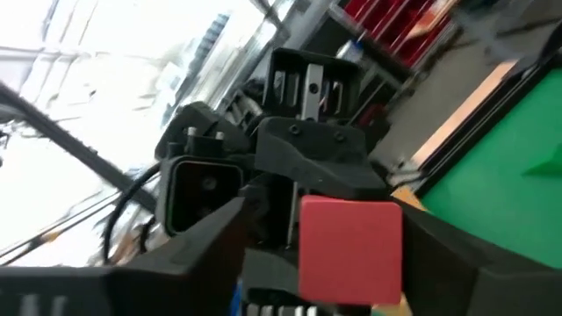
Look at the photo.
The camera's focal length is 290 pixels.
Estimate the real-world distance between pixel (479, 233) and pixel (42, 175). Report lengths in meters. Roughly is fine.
3.43 m
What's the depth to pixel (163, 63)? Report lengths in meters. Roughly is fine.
3.82 m
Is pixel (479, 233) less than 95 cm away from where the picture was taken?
yes
